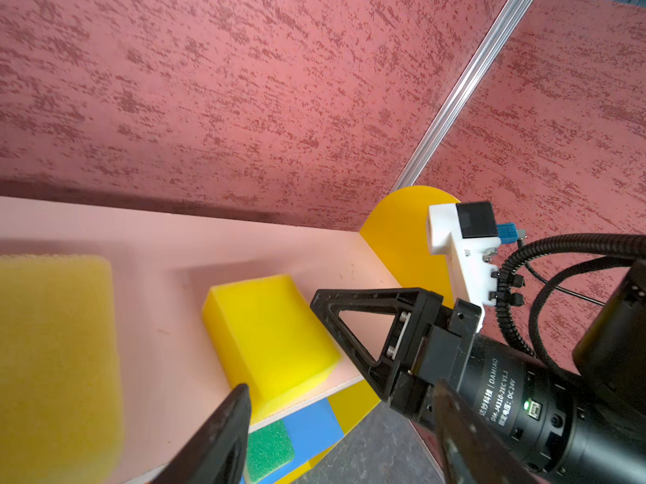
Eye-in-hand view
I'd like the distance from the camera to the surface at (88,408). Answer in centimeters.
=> 12.6 cm
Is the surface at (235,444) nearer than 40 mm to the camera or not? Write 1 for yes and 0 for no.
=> 0
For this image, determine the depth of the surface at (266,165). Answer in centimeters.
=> 52.0 cm
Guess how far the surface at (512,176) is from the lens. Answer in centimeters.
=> 59.7 cm
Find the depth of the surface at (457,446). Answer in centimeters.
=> 7.3 cm
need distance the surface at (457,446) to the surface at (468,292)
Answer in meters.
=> 0.107 m
